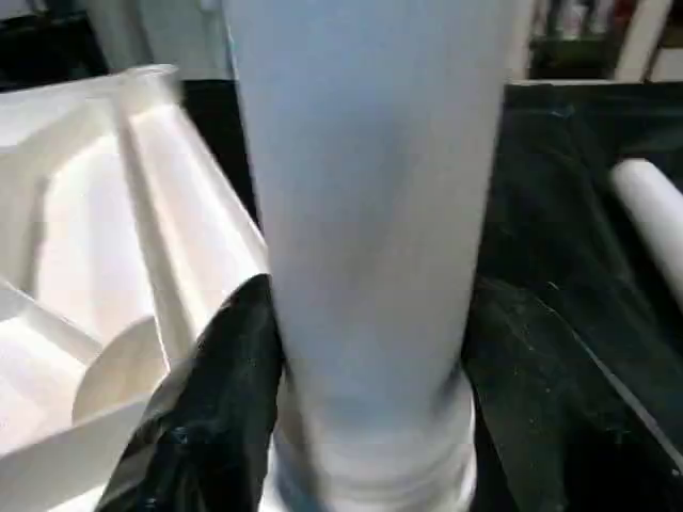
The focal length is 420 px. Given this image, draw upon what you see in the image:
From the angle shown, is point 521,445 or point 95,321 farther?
point 95,321

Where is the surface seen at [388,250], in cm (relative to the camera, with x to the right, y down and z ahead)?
(0.7, -0.1, 5.7)

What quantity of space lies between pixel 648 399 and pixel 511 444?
0.155 meters

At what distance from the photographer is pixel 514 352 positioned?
0.215 feet

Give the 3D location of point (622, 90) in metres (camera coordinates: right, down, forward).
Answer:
(0.337, -0.202, 0.490)

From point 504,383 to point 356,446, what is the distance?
0.032 meters

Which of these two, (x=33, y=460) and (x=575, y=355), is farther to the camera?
(x=33, y=460)

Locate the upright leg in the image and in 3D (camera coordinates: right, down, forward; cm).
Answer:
(369, 213), at (0.4, -0.6, 5.4)

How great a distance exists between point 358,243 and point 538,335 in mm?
33

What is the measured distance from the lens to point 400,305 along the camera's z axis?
6.3cm

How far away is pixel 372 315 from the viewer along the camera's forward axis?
2.50 inches

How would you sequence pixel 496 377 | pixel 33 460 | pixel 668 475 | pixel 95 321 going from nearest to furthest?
pixel 668 475, pixel 496 377, pixel 33 460, pixel 95 321

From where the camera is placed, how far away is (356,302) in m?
0.063

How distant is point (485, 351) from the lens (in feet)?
0.239

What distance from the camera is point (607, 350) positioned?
0.657ft

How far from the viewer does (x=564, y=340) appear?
0.064m

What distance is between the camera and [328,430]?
8.2 centimetres

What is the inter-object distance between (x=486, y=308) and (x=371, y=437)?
0.033 meters
